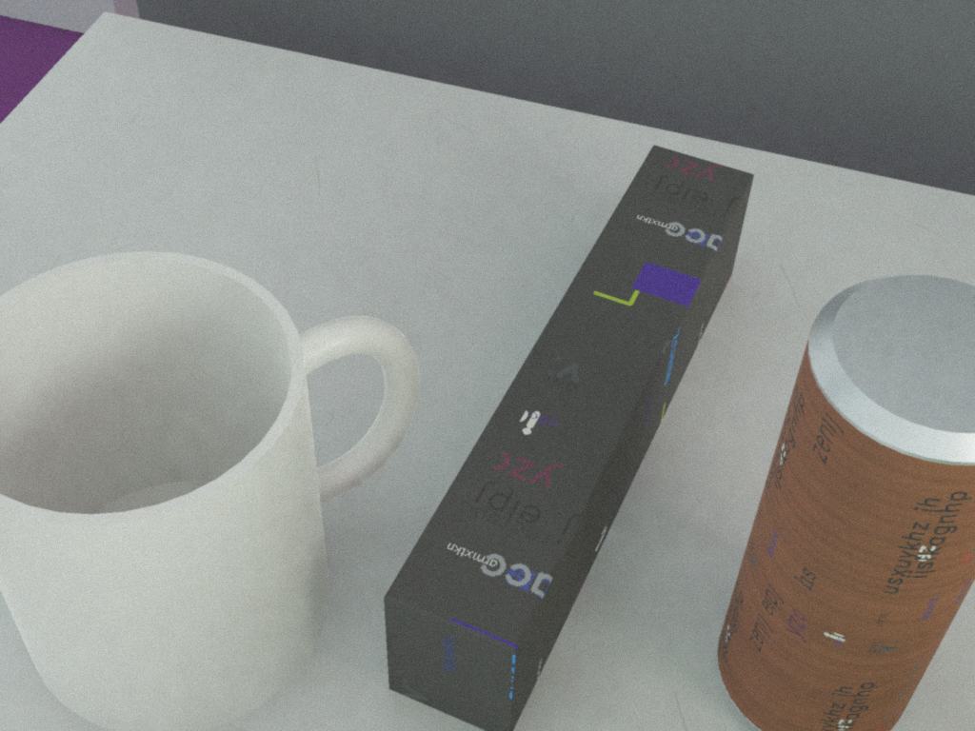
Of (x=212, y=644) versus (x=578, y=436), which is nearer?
(x=212, y=644)

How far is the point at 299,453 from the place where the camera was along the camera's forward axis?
0.319 metres

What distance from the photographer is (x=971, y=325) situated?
280 mm

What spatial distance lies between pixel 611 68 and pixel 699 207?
0.542 ft

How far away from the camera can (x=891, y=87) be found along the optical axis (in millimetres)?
544

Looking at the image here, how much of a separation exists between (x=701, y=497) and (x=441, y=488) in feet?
0.267

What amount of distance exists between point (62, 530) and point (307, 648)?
10.3cm

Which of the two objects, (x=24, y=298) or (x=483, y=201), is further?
(x=483, y=201)

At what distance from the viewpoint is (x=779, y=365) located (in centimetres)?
45.4

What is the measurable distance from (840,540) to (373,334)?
0.130 metres

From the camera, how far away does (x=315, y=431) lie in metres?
0.429

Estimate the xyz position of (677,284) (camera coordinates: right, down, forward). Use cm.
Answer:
(5.9, -2.5, 41.0)

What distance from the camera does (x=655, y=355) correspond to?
0.389 metres

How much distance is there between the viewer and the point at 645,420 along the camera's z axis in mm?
398

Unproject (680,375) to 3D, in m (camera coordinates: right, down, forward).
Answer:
(0.064, 0.003, 0.440)

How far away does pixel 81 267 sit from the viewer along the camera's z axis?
338mm

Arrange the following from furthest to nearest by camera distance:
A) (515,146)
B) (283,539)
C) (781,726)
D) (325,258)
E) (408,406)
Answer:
1. (515,146)
2. (325,258)
3. (408,406)
4. (781,726)
5. (283,539)

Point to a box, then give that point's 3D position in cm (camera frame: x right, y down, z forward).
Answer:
(564, 448), at (2.1, 2.3, 36.5)
